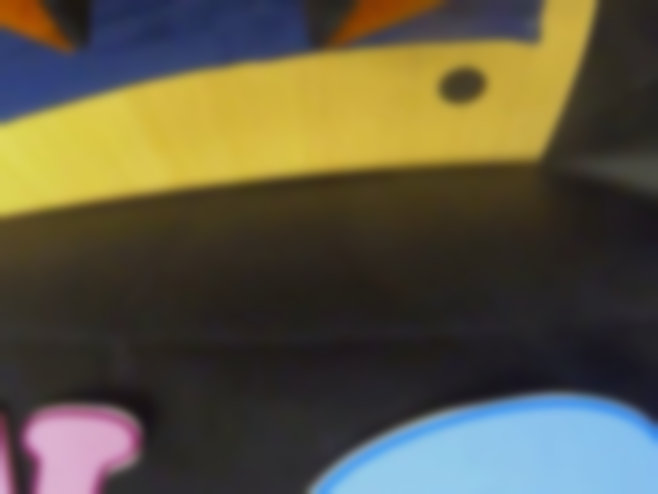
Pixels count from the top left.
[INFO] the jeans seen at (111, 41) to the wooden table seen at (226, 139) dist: 18.3 centimeters
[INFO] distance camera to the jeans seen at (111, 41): 32.0 centimeters
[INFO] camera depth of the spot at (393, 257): 40.6 centimeters
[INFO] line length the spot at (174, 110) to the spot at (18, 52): 17.4 centimeters
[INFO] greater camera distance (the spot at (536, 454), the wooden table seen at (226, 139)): the wooden table seen at (226, 139)
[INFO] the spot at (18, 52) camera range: 30.1 centimeters
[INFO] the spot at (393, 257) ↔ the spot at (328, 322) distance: 9.5 centimeters
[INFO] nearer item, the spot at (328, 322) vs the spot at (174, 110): the spot at (328, 322)
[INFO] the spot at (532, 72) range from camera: 41.6 centimeters
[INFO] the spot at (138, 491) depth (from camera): 25.7 centimeters
